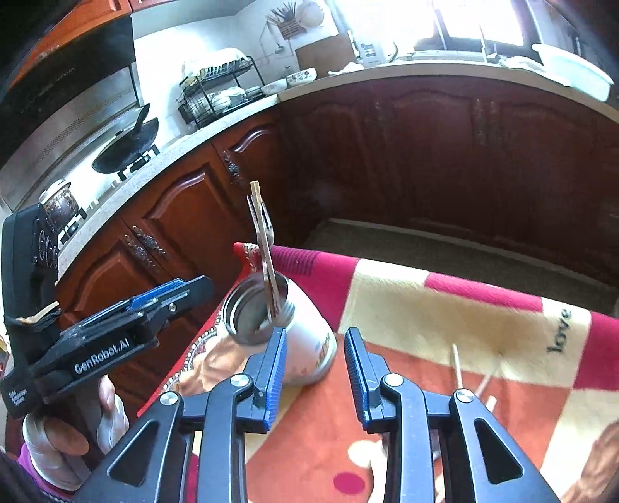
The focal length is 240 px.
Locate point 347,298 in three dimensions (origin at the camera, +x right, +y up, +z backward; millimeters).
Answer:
(48, -33, -316)

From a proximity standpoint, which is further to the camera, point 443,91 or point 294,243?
point 294,243

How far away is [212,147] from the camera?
2.305 feet

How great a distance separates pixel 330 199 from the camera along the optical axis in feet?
3.806

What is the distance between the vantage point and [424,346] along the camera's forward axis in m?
0.249

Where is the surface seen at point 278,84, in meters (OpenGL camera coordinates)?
(-0.181, 1.036, -1.001)

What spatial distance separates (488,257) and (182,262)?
1185 mm

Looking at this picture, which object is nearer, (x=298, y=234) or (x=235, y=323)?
(x=235, y=323)

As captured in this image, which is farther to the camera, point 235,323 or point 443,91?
point 443,91

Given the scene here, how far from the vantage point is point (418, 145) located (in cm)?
70.2

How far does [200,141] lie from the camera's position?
2.113 ft

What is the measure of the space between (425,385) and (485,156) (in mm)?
761

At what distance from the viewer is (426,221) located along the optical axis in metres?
0.929

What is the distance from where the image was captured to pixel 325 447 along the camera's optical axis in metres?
0.219

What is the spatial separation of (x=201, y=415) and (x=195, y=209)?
0.798 meters

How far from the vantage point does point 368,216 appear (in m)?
1.112

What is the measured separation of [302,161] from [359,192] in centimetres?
31.7

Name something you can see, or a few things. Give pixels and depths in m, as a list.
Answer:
- cloth (406, 309): 0.269 m
